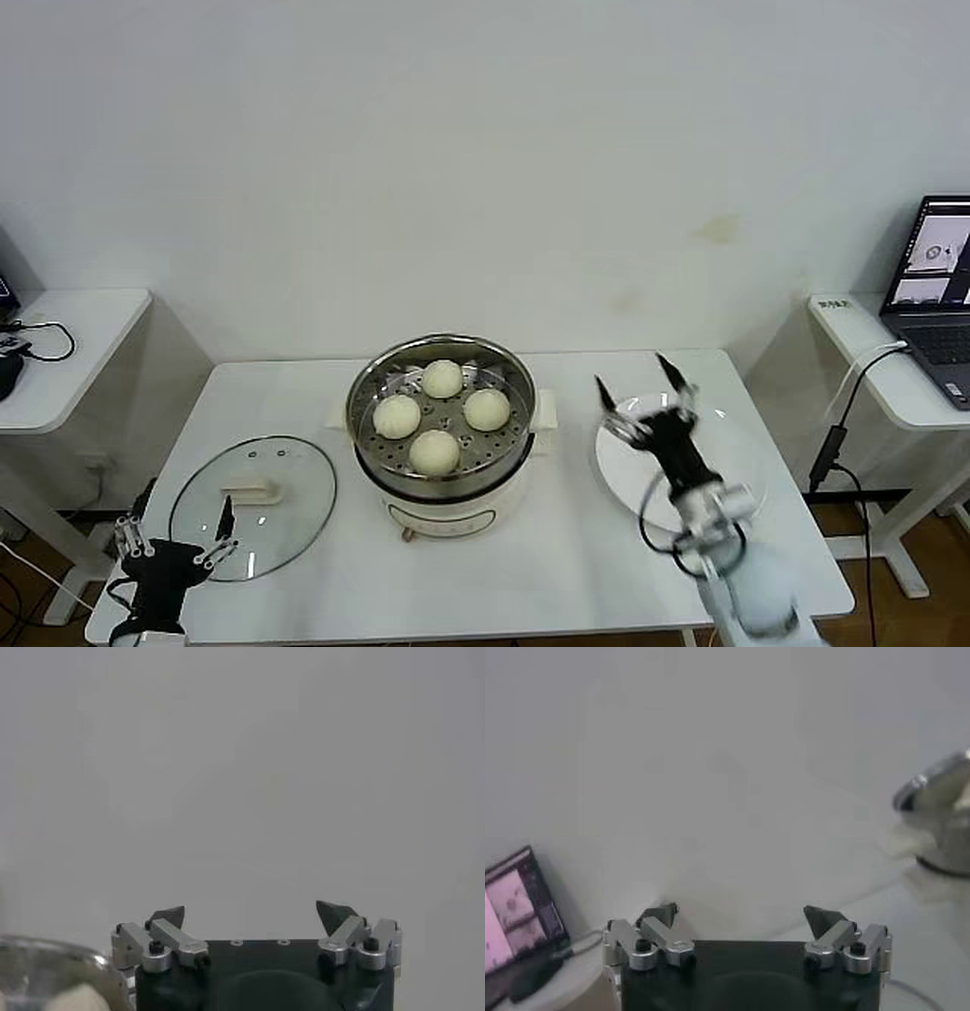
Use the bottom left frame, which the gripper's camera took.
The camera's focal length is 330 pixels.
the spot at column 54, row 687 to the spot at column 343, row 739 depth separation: 33.7 cm
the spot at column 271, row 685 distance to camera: 66.7 cm
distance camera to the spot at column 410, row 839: 51.6 cm
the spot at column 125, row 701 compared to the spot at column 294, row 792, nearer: the spot at column 294, row 792
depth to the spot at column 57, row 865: 74.9 cm
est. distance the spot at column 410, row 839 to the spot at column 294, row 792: 20.3 cm
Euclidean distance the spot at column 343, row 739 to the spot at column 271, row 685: 19.8 cm
